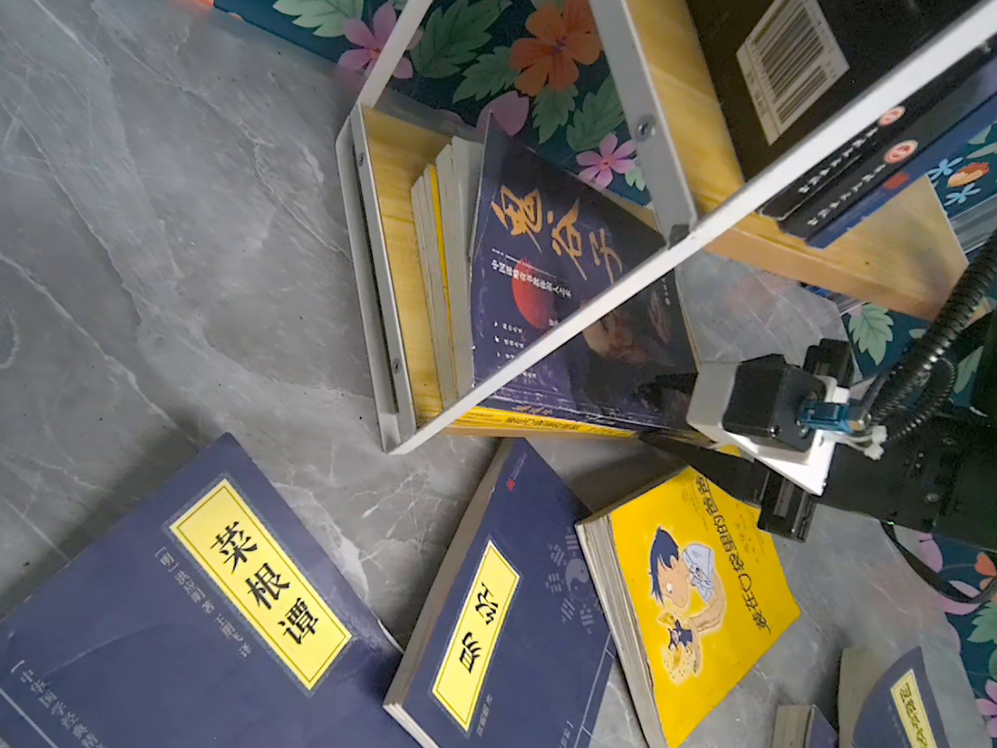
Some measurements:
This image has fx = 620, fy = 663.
Suppose the yellow book at [680, 554] leans over sideways onto the navy book at [196, 659]. Which side of the yellow book at [680, 554] should be propped, left or right, camera's view? Left
Suppose the navy book at [196, 659] were placed in the yellow book at [680, 554]'s spot. Would it appear smaller in the camera image than it does now? Yes
Sweeping your gaze from the left side of the picture, which of the yellow book at [680, 554] or the navy book at [196, 659] would you notice later? The yellow book
Suppose a cable pulls the navy book at [196, 659] and the yellow book at [680, 554] toward the lens at the same speed. Does the navy book at [196, 659] arrive first? Yes
